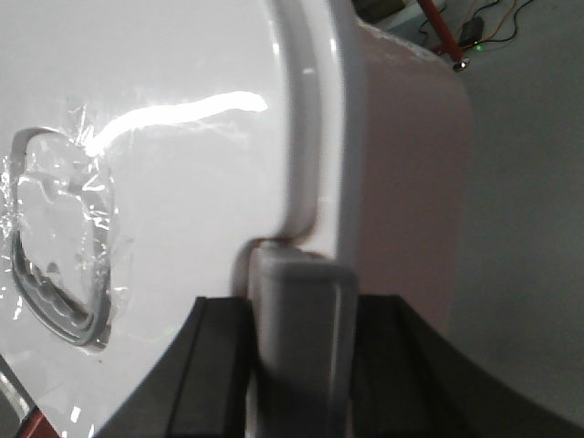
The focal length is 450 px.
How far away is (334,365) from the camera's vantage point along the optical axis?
0.091m

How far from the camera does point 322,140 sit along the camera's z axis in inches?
4.16

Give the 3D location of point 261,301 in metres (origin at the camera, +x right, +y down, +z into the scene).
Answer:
(-0.007, 0.020, 0.093)

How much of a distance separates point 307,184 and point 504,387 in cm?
5.7

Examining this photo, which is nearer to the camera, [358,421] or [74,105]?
[358,421]

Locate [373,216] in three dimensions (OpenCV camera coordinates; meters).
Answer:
(0.021, 0.003, 0.118)

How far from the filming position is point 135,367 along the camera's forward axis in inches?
6.56

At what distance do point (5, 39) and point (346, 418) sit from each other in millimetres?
193

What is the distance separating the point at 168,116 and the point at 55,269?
0.442ft

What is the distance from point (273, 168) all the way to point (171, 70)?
0.033 metres

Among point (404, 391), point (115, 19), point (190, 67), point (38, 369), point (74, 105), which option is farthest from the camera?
point (38, 369)

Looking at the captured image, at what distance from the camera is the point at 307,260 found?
0.093m

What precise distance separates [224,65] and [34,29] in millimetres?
120

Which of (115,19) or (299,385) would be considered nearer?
(299,385)

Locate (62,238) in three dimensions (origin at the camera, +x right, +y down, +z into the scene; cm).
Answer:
(-9.7, 1.4, 19.2)

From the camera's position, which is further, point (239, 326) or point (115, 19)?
point (115, 19)

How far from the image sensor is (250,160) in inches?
4.17

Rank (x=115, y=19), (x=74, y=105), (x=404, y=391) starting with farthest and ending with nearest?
(x=74, y=105)
(x=115, y=19)
(x=404, y=391)

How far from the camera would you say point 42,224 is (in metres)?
0.207

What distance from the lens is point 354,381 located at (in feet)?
0.291

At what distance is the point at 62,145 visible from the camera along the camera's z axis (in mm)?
176

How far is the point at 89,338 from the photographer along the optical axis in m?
0.187

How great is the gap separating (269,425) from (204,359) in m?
0.026
